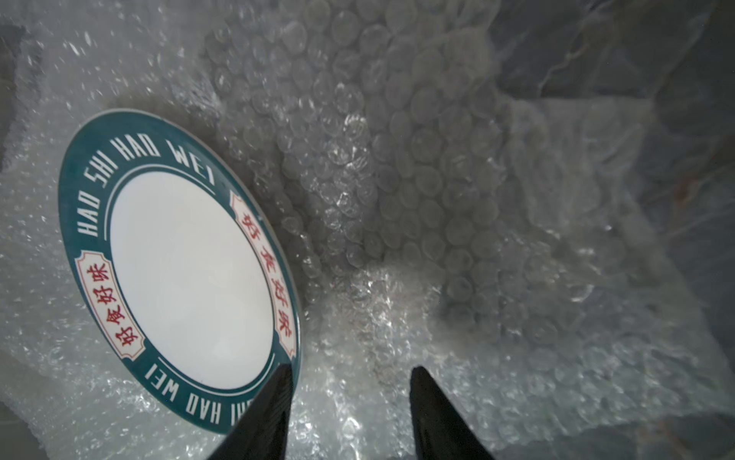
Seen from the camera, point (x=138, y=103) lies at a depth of 5.3 inches.
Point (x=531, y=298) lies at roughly 3.7 inches from the camera.
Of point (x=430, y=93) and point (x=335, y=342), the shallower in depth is point (x=430, y=93).
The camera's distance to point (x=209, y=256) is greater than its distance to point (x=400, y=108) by 1.9 inches.
